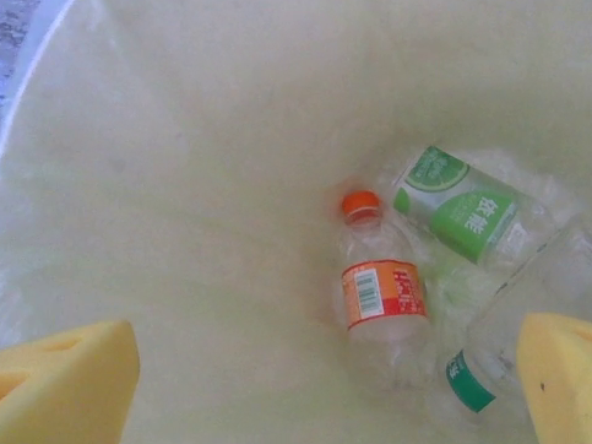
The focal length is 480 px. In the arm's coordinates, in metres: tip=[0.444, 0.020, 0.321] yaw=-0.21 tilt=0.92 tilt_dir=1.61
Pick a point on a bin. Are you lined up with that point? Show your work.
Bin: at (174, 108)
Where the gripper would land if lowered straight down: (448, 369)
Gap right in the picture ≈ -0.088 m
Gap up in the picture ≈ 0.105 m
Picture right, in the arm's axes = (cos(yaw), sin(yaw)) = (cos(-0.21), sin(-0.21)) = (0.978, -0.208)
Picture up, in the arm's axes = (-sin(yaw), cos(yaw)) = (0.208, 0.978)
Move = gap right × picture right + gap up × picture up = -0.088 × (0.978, -0.208) + 0.105 × (0.208, 0.978) = (-0.064, 0.121) m
Target = tip + move = (0.444, 0.020) + (-0.064, 0.121) = (0.380, 0.141) m
Distance to move = √((-0.064)² + 0.121²) = 0.137 m
Lined up (within 0.02 m)? 0.137 ≥ 0.02, so no
